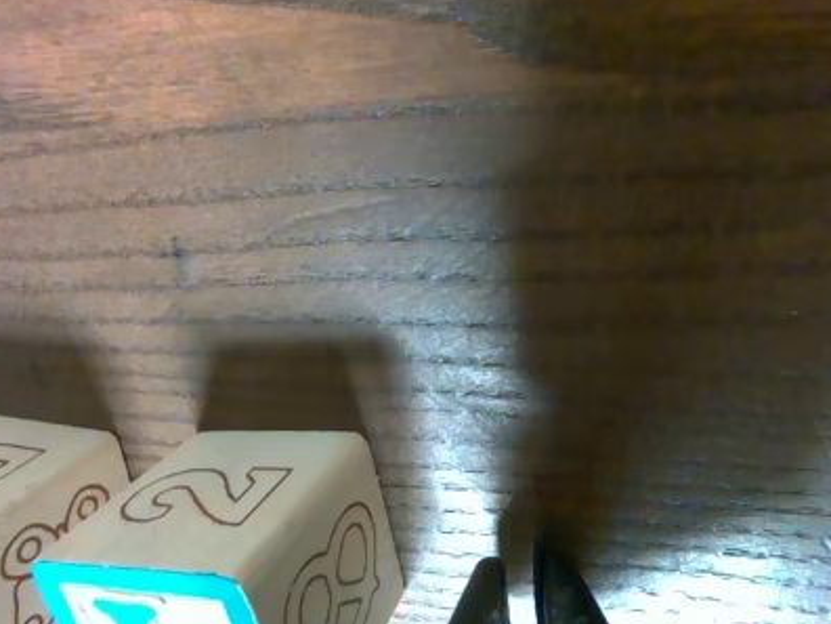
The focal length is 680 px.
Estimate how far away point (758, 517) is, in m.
0.085
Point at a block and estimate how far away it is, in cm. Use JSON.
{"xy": [221, 587], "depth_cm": 7.2}
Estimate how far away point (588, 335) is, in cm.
8.1
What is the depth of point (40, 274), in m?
0.099
